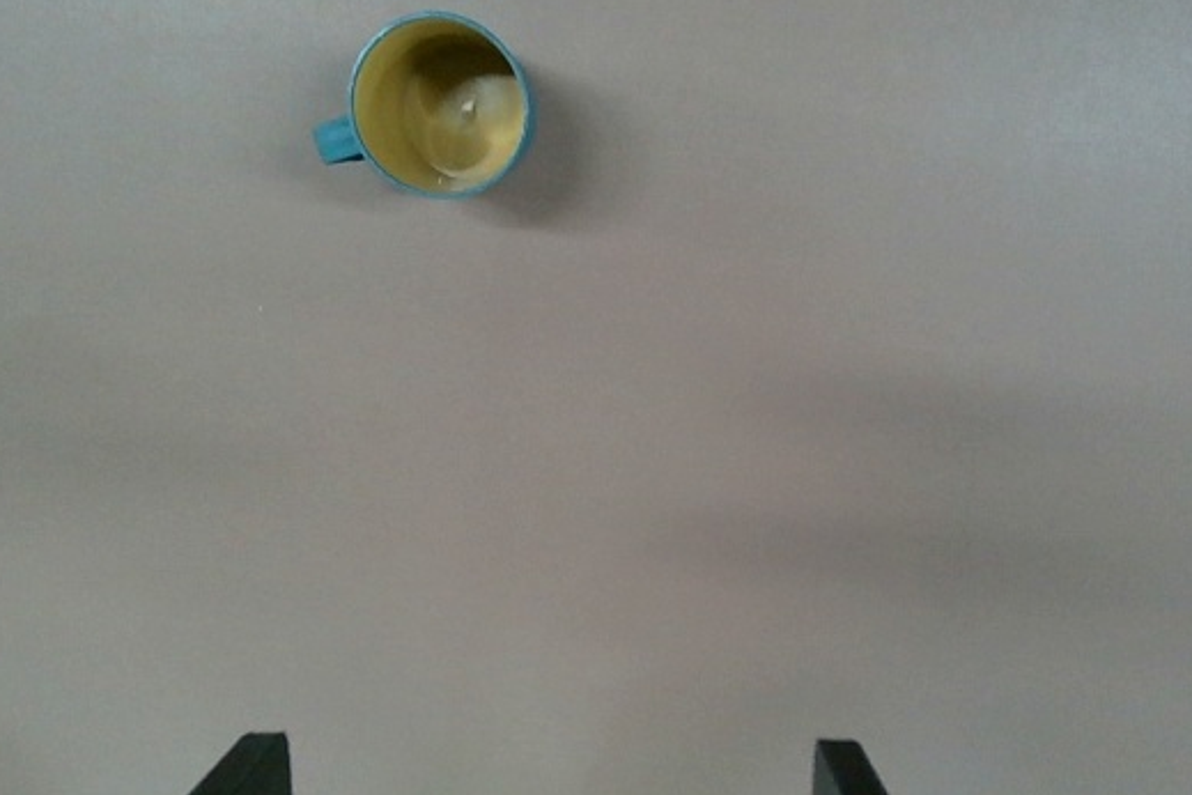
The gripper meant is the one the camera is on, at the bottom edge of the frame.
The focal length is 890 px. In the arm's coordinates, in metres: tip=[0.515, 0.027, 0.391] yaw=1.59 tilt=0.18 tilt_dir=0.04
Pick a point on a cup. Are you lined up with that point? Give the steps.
Cup: pixel (442, 116)
Going straight down, the gripper lands at: (592, 343)
Gap right in the picture: about -0.082 m
Gap up in the picture: about 0.133 m
Picture right, in the arm's axes = (cos(yaw), sin(yaw)) = (cos(1.59), sin(1.59)) = (-0.019, 1.000)
Picture up, in the arm's axes = (-sin(yaw), cos(yaw)) = (-1.000, -0.019)
Move = gap right * picture right + gap up * picture up = -0.082 * (-0.019, 1.000) + 0.133 * (-1.000, -0.019) = (-0.131, -0.085) m
Target = tip + move = (0.515, 0.027) + (-0.131, -0.085) = (0.384, -0.058) m
Length of the move = sqrt((-0.131)^2 + (-0.085)^2) = 0.156 m
Lined up (within 0.02 m)? 0.156 >= 0.02, so no
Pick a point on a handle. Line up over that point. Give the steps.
Handle: pixel (334, 139)
Going straight down, the gripper lands at: (592, 343)
Gap right in the picture: about -0.124 m
Gap up in the picture: about 0.118 m
Picture right, in the arm's axes = (cos(yaw), sin(yaw)) = (cos(1.59), sin(1.59)) = (-0.019, 1.000)
Picture up, in the arm's axes = (-sin(yaw), cos(yaw)) = (-1.000, -0.019)
Move = gap right * picture right + gap up * picture up = -0.124 * (-0.019, 1.000) + 0.118 * (-1.000, -0.019) = (-0.116, -0.126) m
Target = tip + move = (0.515, 0.027) + (-0.116, -0.126) = (0.399, -0.099) m
Length of the move = sqrt((-0.116)^2 + (-0.126)^2) = 0.171 m
Lined up before moving (within 0.02 m)? 0.171 >= 0.02, so no
